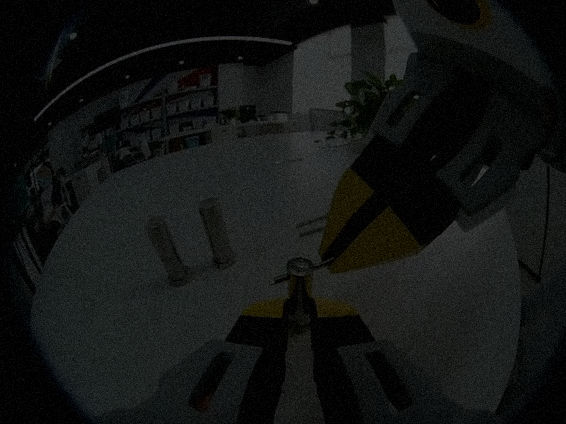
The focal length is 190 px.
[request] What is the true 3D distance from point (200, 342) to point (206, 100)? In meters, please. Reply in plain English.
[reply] Point (200, 342) and point (206, 100) sit about 5.4 meters from each other.
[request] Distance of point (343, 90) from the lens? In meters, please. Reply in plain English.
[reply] Along the camera's viewing axis, point (343, 90) is 2.7 meters out.
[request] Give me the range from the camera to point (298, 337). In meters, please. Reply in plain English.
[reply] Along the camera's viewing axis, point (298, 337) is 0.1 meters out.
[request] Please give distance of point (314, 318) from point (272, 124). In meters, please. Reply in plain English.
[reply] From point (314, 318) to point (272, 124) it is 3.7 meters.
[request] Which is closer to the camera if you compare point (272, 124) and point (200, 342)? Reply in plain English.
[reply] Comparing point (272, 124) and point (200, 342), the smaller distance from the camera belongs to point (200, 342).
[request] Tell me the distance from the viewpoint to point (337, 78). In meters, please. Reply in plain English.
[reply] The z-distance from the camera to point (337, 78) is 2.7 meters.
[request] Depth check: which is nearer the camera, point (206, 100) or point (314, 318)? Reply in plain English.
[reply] Looking at point (206, 100) and point (314, 318), the camera sits closer to point (314, 318).
